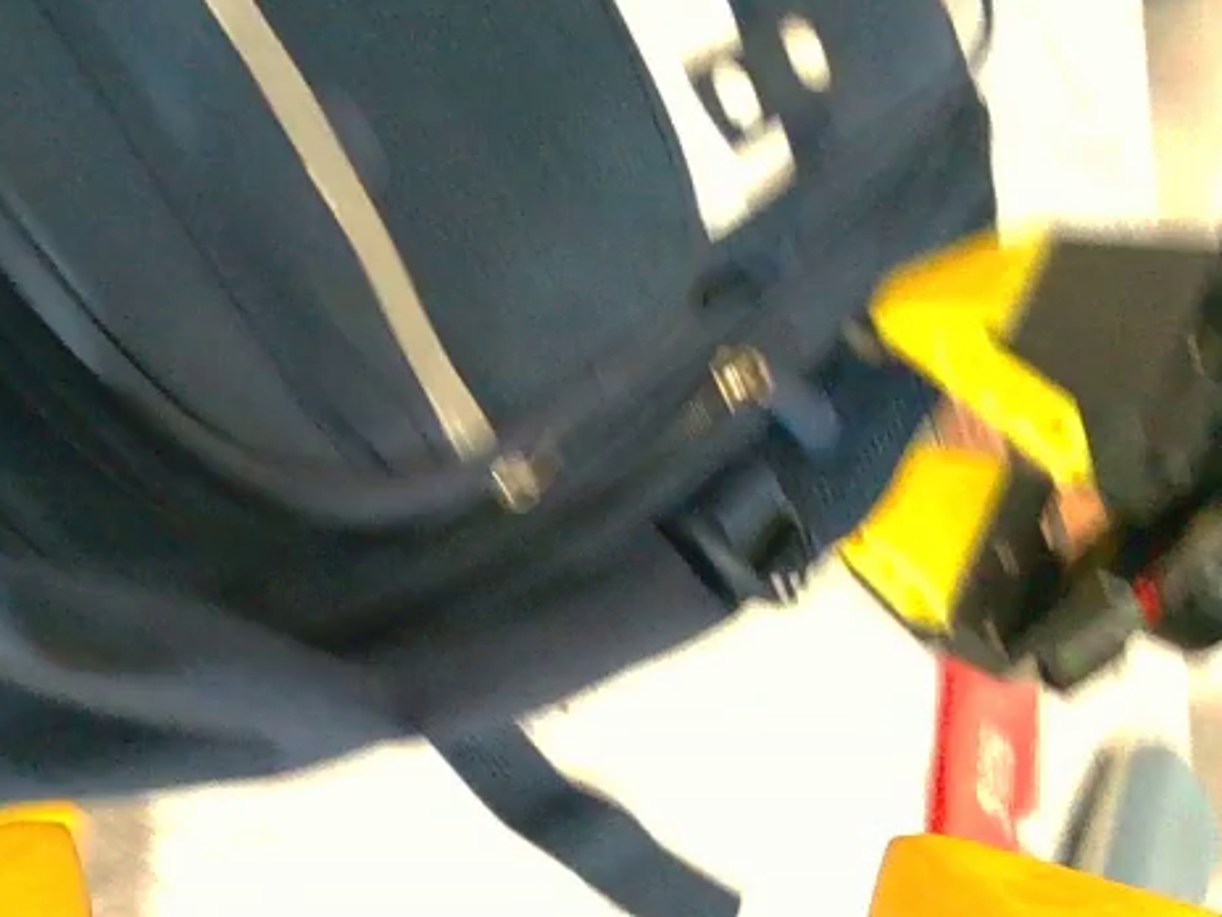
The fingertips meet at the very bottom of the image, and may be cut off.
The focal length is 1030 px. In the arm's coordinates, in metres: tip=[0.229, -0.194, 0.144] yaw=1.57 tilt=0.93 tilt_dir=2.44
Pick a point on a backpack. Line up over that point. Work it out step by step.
Backpack: at (193, 357)
Going straight down, the gripper lands at: (78, 801)
Error right in the image ≈ -0.002 m
Error up in the image ≈ 0.067 m
Image right, in the arm's axes = (cos(yaw), sin(yaw)) = (cos(1.57), sin(1.57)) = (0.001, 1.000)
Image up, in the arm's axes = (-sin(yaw), cos(yaw)) = (-1.000, 0.001)
Move = error right × image right + error up × image up = -0.002 × (0.001, 1.000) + 0.067 × (-1.000, 0.001) = (-0.067, -0.002) m
Target = tip + move = (0.229, -0.194) + (-0.067, -0.002) = (0.162, -0.196) m
Length of the move = √((-0.067)² + (-0.002)²) = 0.067 m
Already lined up (within 0.02 m)? 0.067 ≥ 0.02, so no
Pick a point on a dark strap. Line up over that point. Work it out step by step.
Dark strap: at (585, 831)
Going straight down, the gripper lands at: (78, 801)
Error right in the image ≈ 0.149 m
Error up in the image ≈ -0.015 m
Image right, in the arm's axes = (cos(yaw), sin(yaw)) = (cos(1.57), sin(1.57)) = (0.001, 1.000)
Image up, in the arm's axes = (-sin(yaw), cos(yaw)) = (-1.000, 0.001)
Move = error right × image right + error up × image up = 0.149 × (0.001, 1.000) + (-0.015) × (-1.000, 0.001) = (0.015, 0.149) m
Target = tip + move = (0.229, -0.194) + (0.015, 0.149) = (0.244, -0.045) m
Length of the move = √(0.015² + 0.149²) = 0.150 m
Already lined up (within 0.02 m)? 0.150 ≥ 0.02, so no
